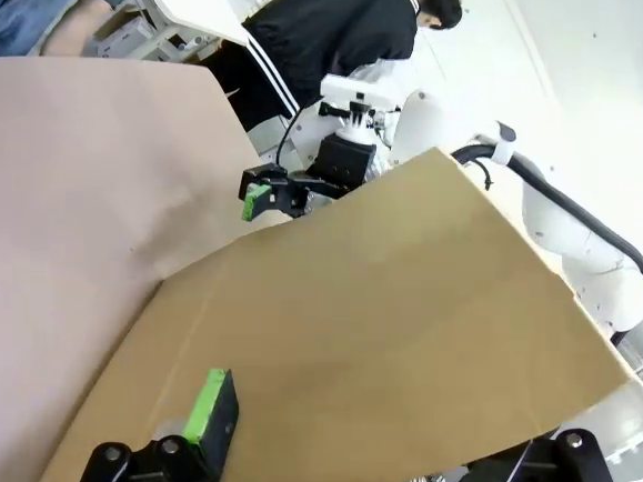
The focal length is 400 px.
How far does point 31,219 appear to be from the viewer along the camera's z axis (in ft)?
0.745

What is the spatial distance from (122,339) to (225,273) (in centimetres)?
9.9

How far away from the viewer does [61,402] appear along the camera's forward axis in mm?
195

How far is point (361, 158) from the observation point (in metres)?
0.376

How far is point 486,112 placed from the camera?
2.832m

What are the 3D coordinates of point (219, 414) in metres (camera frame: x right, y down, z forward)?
(-0.033, 0.056, 0.119)

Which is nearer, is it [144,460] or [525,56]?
[144,460]

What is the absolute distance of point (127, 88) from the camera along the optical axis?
40.4 cm

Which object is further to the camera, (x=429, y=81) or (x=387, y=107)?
(x=429, y=81)

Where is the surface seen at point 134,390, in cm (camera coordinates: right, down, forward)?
(-9.9, 7.9, 18.8)

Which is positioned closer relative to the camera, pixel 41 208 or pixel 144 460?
pixel 144 460

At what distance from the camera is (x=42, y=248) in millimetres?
229

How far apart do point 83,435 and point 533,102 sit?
3.376 metres

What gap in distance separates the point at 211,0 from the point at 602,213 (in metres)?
3.187

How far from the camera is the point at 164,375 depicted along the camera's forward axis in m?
0.186

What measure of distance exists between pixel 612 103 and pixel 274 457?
2.734 meters

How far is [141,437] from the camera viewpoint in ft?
0.490

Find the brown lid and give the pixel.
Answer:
(381, 345)
